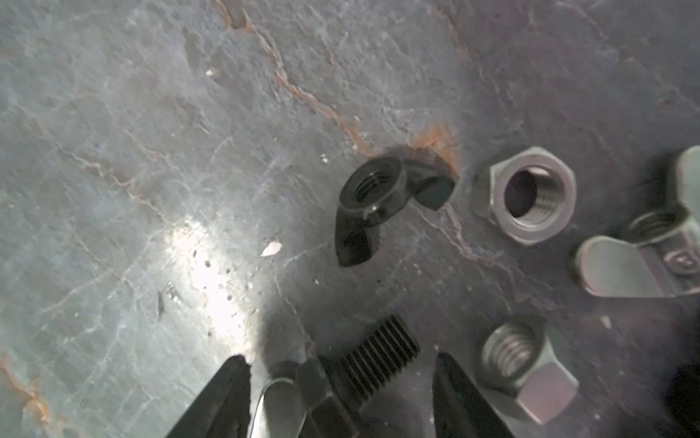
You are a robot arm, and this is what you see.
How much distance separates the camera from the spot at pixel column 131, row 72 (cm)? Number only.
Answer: 9.9
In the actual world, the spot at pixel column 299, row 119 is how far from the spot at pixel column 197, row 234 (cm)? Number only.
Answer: 4.6
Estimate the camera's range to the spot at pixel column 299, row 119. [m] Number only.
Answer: 0.103
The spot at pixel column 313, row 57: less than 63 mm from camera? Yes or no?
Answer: No.
